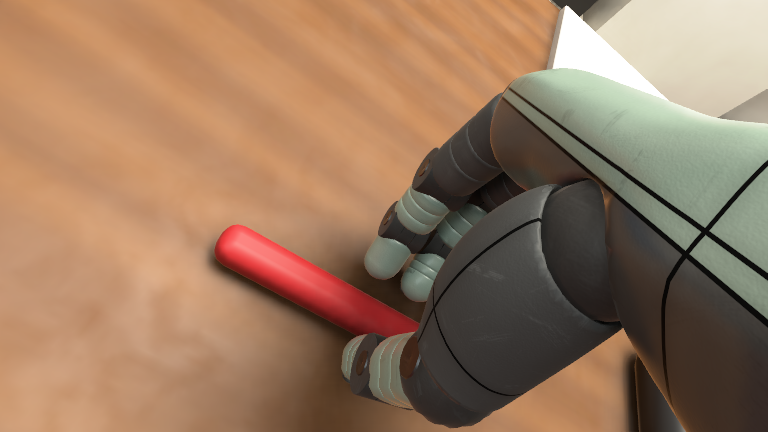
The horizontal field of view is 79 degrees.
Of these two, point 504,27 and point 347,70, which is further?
point 504,27

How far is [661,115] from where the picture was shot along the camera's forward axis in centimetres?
8.8

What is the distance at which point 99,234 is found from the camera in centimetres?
17.9

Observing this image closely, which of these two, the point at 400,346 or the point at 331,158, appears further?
the point at 331,158

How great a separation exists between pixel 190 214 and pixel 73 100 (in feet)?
0.221

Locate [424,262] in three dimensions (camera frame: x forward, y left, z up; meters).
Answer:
(0.218, -0.019, -0.022)

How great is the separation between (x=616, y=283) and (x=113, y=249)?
174 mm

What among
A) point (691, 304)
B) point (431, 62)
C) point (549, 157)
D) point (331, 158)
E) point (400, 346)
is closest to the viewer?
point (691, 304)

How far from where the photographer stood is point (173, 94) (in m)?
0.224

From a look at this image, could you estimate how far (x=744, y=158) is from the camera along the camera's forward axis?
0.068 metres

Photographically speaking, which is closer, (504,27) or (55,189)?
(55,189)

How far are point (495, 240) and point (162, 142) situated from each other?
0.170 m

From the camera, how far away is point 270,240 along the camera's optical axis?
201 mm

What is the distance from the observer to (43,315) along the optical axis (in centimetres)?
15.8

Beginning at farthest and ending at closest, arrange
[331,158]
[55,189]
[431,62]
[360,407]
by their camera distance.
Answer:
[431,62] > [331,158] > [360,407] > [55,189]

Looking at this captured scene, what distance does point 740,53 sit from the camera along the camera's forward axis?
4.989 feet

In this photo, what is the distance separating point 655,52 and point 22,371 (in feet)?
6.146

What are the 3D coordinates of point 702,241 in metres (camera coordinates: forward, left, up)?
(0.066, -0.045, -0.004)

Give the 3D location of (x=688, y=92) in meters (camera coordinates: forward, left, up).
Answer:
(1.657, -1.073, 0.435)

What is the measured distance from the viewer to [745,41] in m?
1.492

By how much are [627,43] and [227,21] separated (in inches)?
66.25

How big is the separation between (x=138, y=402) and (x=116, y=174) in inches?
3.56

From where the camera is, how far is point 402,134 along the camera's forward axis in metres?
0.299
